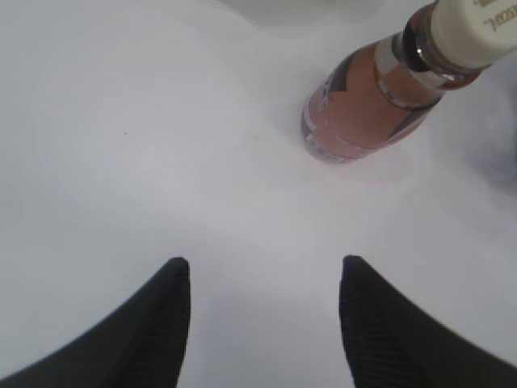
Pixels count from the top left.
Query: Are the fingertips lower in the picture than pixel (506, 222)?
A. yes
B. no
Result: A.
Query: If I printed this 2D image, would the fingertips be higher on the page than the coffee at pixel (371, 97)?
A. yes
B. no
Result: B.
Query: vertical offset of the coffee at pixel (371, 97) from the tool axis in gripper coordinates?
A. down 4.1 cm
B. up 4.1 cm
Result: B.
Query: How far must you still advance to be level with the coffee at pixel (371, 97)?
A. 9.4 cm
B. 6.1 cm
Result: A.
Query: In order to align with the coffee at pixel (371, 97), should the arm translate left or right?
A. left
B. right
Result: B.
